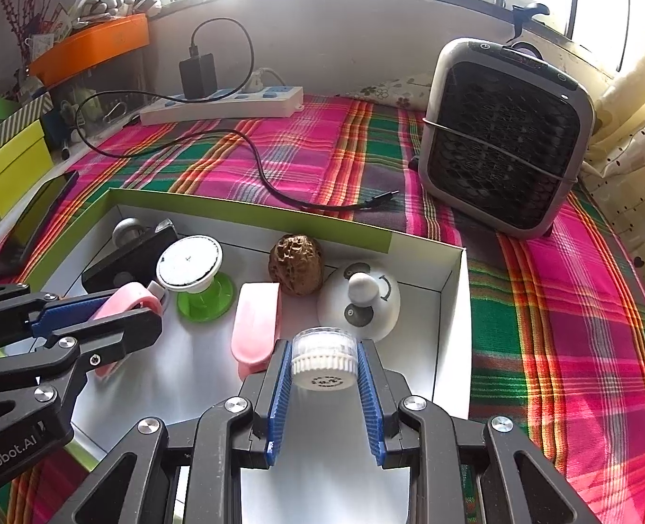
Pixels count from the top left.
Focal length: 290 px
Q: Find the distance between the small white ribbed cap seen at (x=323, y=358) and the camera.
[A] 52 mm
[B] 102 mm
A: [B] 102 mm
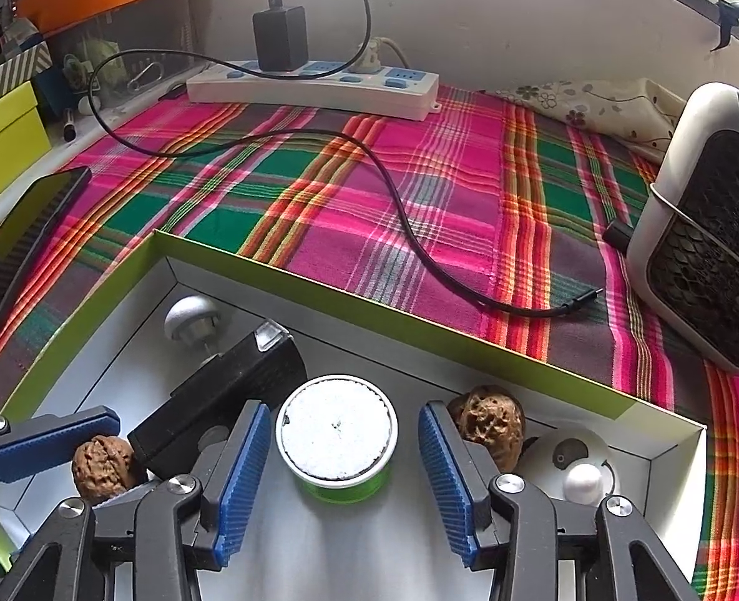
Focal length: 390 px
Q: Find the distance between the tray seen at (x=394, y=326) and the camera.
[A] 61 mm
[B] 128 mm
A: [B] 128 mm
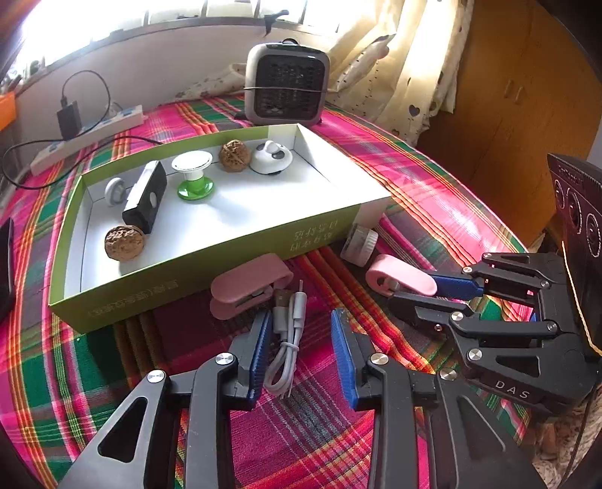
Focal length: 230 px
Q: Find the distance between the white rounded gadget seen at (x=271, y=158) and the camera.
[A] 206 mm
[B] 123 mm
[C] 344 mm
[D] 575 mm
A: [A] 206 mm
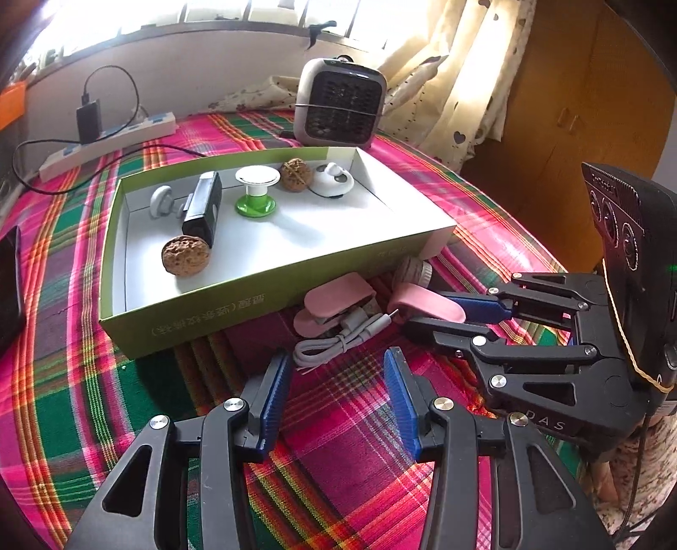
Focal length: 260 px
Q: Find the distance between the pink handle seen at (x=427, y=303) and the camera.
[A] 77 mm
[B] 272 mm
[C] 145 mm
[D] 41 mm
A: [C] 145 mm
